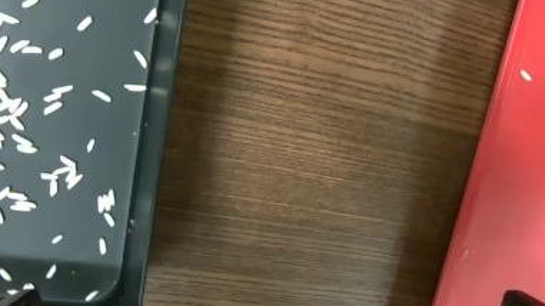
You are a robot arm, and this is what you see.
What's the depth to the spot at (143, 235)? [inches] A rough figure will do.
6 in
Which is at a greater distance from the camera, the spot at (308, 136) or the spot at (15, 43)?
the spot at (308, 136)
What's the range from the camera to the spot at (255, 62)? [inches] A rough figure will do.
7 in
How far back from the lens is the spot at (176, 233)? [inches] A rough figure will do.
7 in
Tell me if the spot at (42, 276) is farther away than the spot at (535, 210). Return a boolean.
false
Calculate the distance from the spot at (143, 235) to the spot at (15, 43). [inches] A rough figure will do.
3 in
